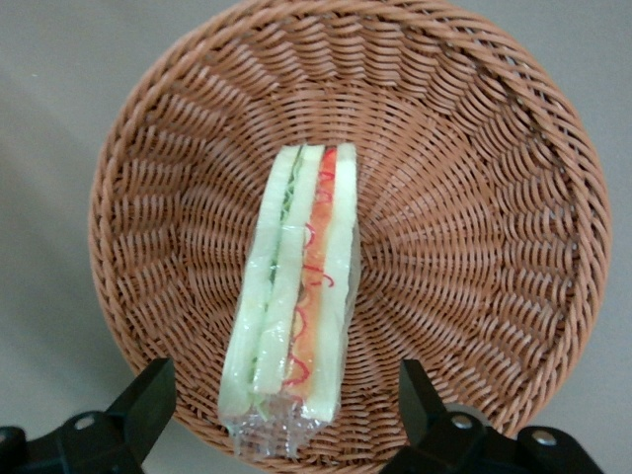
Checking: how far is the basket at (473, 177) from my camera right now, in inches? 9.2 inches
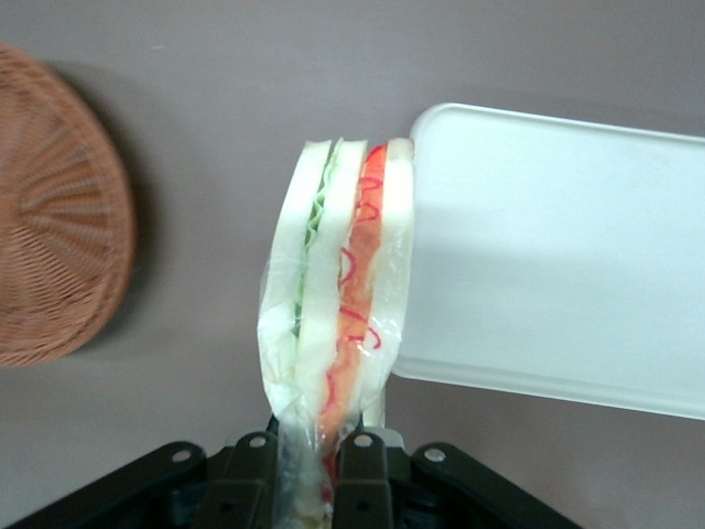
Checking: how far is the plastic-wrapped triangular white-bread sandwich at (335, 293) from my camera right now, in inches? 5.5 inches
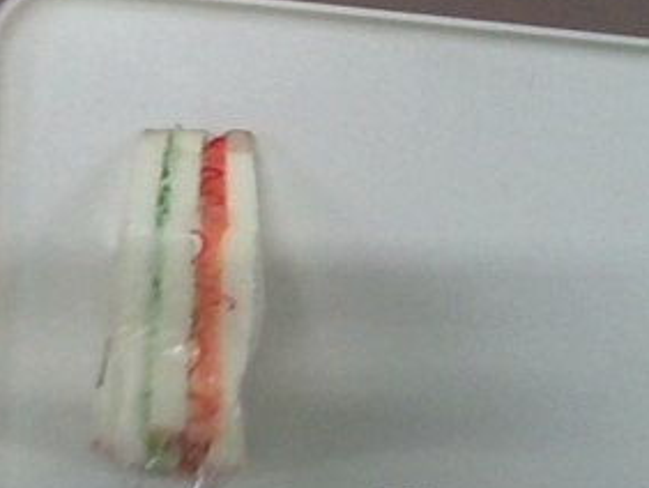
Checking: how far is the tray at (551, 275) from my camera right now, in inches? 16.3 inches
